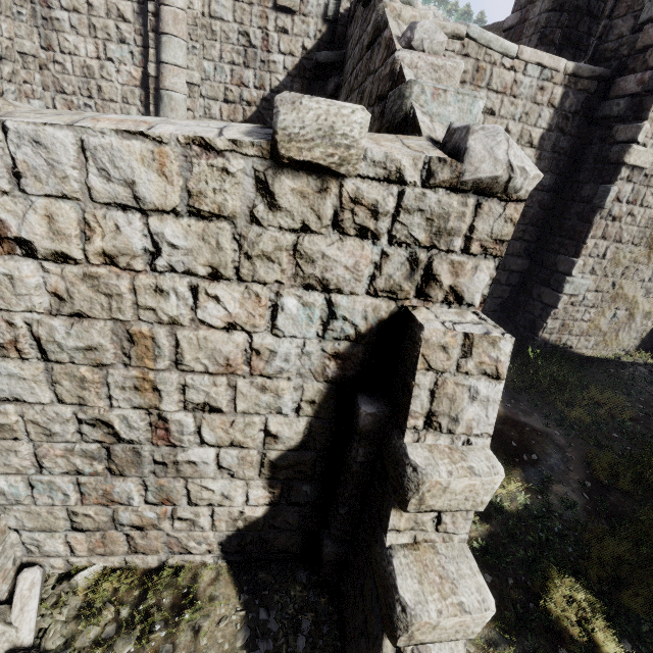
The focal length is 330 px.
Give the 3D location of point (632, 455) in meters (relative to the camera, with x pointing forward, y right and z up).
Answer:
(6.50, 6.08, -2.57)

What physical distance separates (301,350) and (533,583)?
4.60m

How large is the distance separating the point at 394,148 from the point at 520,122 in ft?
22.9

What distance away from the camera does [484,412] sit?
2756 mm

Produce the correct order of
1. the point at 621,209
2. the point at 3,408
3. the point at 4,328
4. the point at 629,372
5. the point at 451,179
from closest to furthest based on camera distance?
the point at 451,179, the point at 4,328, the point at 3,408, the point at 621,209, the point at 629,372

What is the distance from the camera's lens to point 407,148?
8.41 feet

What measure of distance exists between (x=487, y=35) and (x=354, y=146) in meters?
6.85

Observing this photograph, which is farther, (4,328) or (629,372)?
(629,372)

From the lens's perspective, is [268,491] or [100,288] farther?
[268,491]

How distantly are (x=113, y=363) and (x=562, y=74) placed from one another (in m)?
10.0

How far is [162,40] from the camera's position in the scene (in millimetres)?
8672

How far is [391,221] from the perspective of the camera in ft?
8.68

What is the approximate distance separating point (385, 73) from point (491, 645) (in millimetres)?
7226

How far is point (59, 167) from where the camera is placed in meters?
2.27

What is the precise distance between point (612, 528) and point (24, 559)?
27.0 ft

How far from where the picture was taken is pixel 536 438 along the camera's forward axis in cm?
673

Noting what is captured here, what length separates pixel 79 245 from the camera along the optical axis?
2502 mm

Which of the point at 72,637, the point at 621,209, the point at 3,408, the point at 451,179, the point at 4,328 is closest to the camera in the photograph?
the point at 451,179

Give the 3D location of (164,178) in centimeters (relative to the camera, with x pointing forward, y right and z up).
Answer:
(236, -117, 107)

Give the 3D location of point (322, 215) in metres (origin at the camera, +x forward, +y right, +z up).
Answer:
(2.57, -0.03, 0.87)

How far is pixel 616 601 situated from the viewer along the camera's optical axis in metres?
4.43

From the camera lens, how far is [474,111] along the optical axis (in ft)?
11.3

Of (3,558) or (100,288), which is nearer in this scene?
(100,288)
